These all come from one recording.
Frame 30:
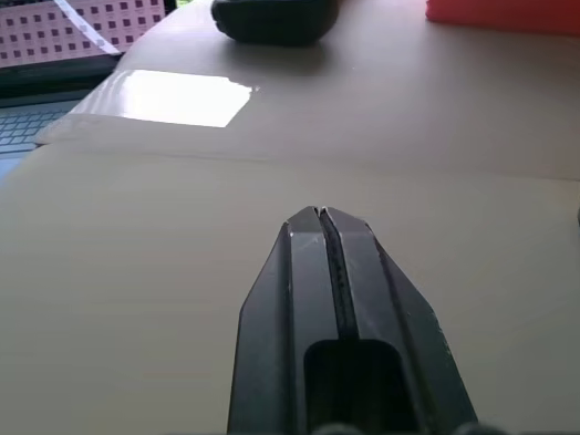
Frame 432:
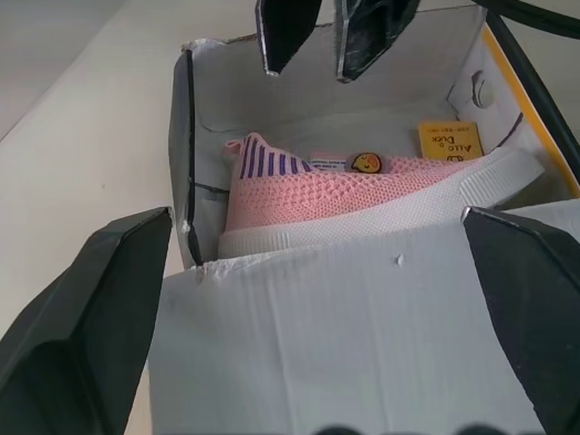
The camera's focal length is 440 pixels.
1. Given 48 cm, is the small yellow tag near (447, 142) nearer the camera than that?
yep
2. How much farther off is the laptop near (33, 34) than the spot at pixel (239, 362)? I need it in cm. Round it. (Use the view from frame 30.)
62 cm
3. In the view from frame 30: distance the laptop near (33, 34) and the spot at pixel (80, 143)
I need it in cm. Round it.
57 cm
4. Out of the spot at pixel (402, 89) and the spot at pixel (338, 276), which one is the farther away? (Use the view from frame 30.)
the spot at pixel (402, 89)
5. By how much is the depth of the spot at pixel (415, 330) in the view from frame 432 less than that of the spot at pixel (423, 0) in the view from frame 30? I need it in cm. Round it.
24 cm
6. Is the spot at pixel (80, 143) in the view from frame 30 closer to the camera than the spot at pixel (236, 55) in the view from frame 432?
nope
